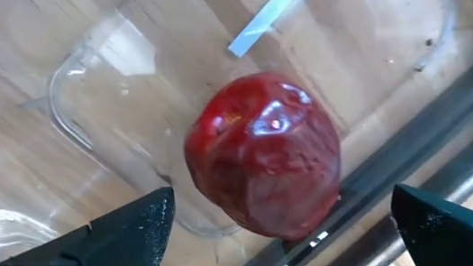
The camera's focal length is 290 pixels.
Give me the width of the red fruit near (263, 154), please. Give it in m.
0.077m

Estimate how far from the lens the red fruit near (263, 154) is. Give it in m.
0.117m

